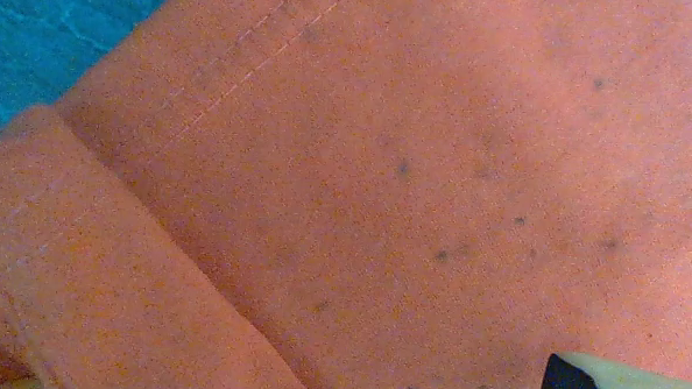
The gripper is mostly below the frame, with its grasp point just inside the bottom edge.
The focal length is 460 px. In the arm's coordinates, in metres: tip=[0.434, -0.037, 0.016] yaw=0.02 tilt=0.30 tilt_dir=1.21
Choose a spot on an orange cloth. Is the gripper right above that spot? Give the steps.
Orange cloth: pixel (294, 248)
Going straight down, the gripper lands at: (318, 371)
Offset right in the picture ≈ -0.004 m
Offset up in the picture ≈ 0.026 m
Picture right, in the arm's axes = (cos(yaw), sin(yaw)) = (cos(0.02), sin(0.02)) = (1.000, 0.020)
Picture up, in the arm's axes = (-sin(yaw), cos(yaw)) = (-0.020, 1.000)
Move = offset right × picture right + offset up × picture up = -0.004 × (1.000, 0.020) + 0.026 × (-0.020, 1.000) = (-0.005, 0.026) m
Target = tip + move = (0.434, -0.037) + (-0.005, 0.026) = (0.429, -0.011) m
Length of the move = √((-0.005)² + 0.026²) = 0.026 m
Lined up (within 0.02 m)? 0.026 ≥ 0.02, so no
